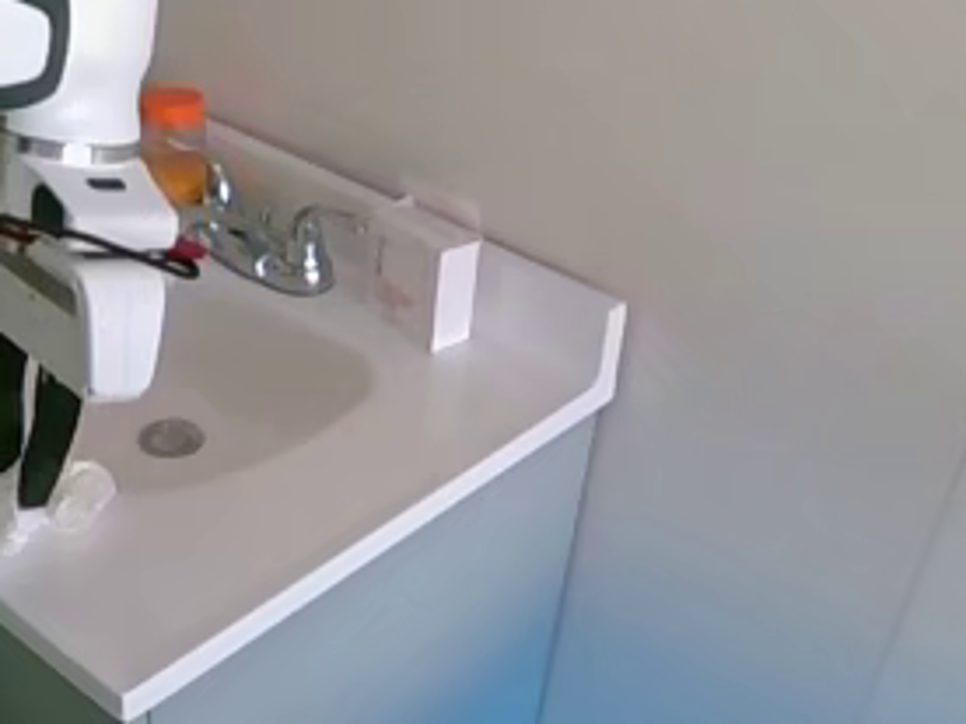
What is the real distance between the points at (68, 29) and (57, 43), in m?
0.010
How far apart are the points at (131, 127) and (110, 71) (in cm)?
3.7
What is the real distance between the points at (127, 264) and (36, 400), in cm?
11.4
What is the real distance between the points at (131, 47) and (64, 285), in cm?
12.9
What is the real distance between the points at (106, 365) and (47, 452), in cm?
10.0
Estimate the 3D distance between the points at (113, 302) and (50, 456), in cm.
12.8
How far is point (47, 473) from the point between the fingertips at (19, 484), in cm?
4.2
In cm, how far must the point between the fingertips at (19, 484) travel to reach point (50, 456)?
5.2
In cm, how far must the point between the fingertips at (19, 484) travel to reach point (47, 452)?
5.4
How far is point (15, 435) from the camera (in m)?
0.849
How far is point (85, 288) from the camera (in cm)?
70.1
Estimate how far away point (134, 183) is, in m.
0.737
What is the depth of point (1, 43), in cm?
65.7
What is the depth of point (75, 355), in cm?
72.8
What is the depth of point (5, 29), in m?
0.655
